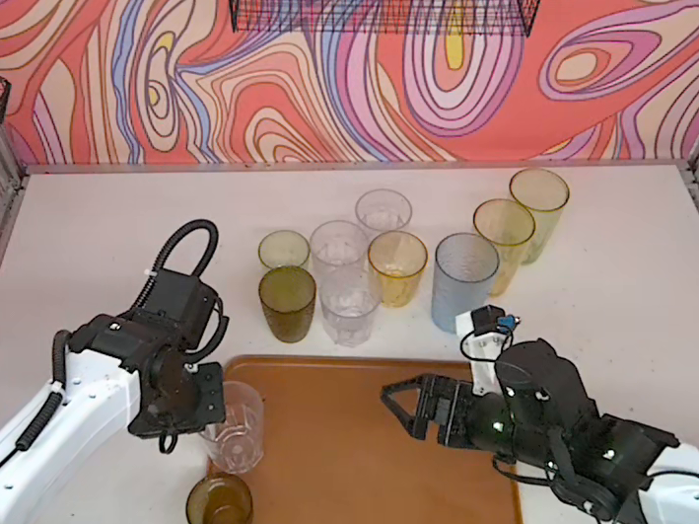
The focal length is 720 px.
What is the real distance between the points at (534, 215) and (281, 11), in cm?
46.4
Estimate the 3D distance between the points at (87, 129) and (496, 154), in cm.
69.9
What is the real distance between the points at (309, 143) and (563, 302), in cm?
49.3
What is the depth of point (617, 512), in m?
0.60
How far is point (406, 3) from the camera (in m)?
1.05
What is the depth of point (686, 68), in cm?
113.6
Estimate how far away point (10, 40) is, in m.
1.08
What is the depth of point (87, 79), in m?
1.14
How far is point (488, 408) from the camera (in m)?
0.71
